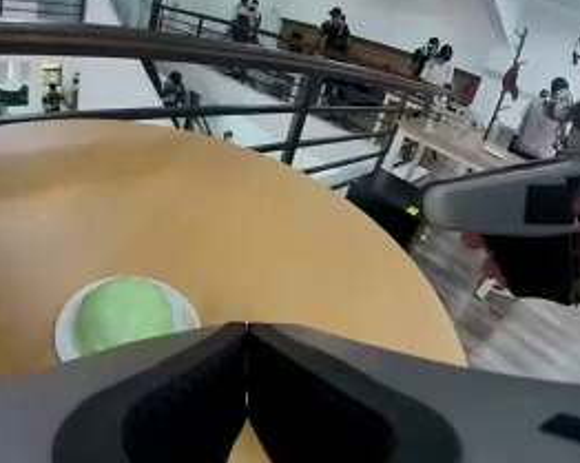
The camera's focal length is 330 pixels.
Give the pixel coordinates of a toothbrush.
not in this picture

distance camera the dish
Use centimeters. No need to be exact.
30 cm

